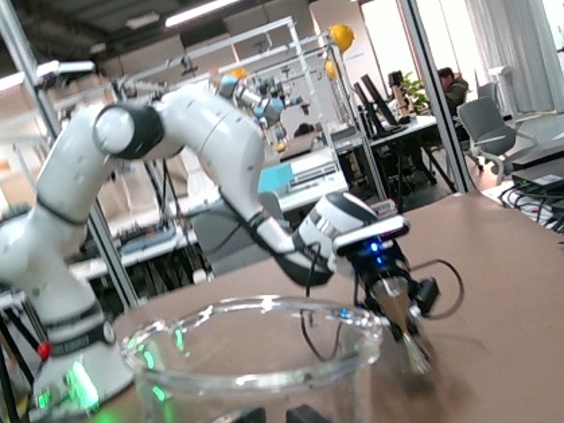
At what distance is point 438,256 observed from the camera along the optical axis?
118.1 centimetres

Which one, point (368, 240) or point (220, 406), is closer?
point (220, 406)

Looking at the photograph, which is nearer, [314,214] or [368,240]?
[368,240]

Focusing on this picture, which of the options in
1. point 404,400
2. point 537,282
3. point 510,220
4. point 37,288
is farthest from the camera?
point 510,220

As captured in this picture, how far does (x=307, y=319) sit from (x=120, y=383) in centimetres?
105.1

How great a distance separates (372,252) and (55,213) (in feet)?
1.941

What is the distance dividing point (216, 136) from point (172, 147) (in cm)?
10.3

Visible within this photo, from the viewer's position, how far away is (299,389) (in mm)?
96

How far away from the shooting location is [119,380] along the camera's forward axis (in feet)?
3.538

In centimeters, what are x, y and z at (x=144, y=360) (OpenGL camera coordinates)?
(-2.9, -3.1, -11.1)

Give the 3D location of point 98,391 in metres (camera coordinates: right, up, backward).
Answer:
(-0.362, -0.357, -1.047)

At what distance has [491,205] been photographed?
1.411 m

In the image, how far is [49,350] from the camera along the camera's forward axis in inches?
41.78

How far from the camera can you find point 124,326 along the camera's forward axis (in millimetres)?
1531

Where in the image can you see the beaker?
(252, 388)

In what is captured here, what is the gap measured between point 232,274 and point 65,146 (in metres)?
0.887

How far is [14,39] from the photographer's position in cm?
163.0

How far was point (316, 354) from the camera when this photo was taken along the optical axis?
0.132 metres
